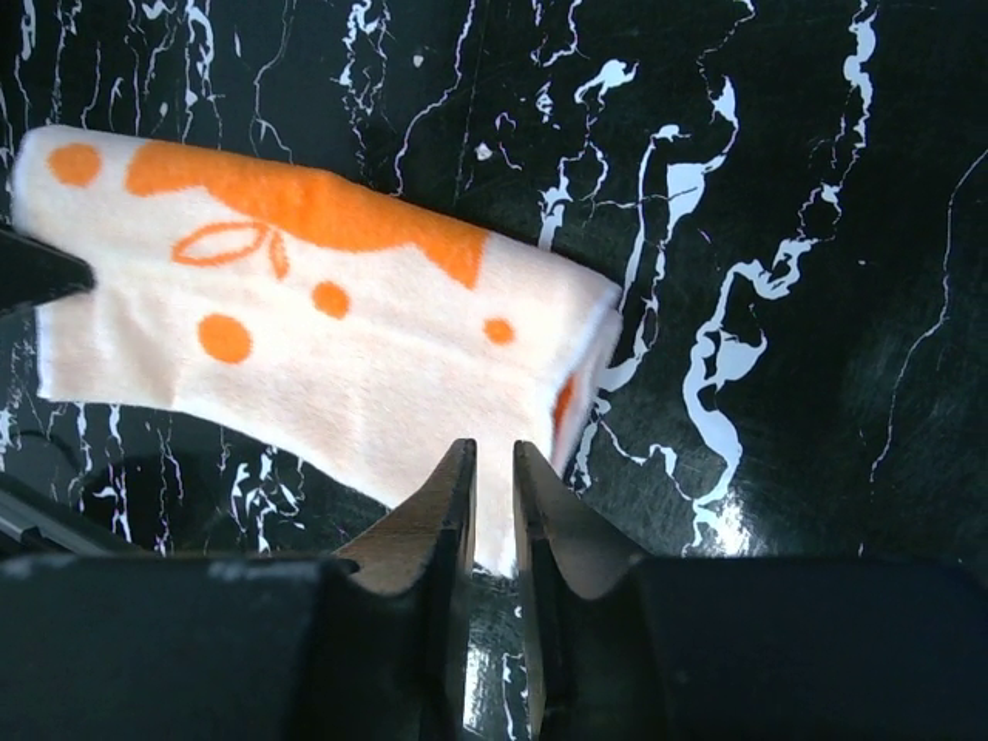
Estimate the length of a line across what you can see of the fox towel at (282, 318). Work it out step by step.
Actual span: about 24.4 cm
Edge pixels: (12, 214), (579, 434)
Apparent span = sqrt((579 - 12)^2 + (434 - 214)^2) = 608 px
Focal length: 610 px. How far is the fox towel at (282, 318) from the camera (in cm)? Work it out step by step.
Depth = focal length * actual span / apparent span = 610 * 24.4 / 608 = 24.5 cm
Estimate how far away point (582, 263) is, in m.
0.228
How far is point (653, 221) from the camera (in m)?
0.215
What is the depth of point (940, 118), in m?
0.177
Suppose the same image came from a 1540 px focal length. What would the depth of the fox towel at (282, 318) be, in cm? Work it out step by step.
Depth = focal length * actual span / apparent span = 1540 * 24.4 / 608 = 61.8 cm
